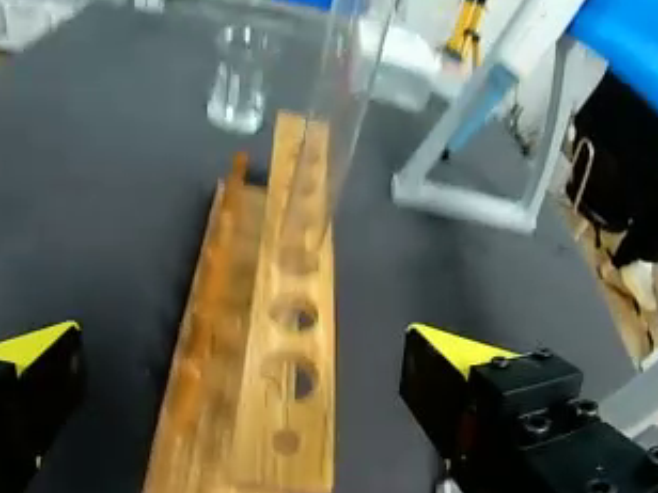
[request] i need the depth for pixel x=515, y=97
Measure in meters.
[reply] 2.476 m
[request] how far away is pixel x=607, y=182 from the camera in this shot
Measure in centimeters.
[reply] 139.1 cm
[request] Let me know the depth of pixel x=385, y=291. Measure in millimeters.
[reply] 334 mm
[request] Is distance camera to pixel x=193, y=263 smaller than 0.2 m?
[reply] no
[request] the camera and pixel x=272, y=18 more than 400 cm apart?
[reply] no
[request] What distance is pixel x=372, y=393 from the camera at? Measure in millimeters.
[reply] 268 mm
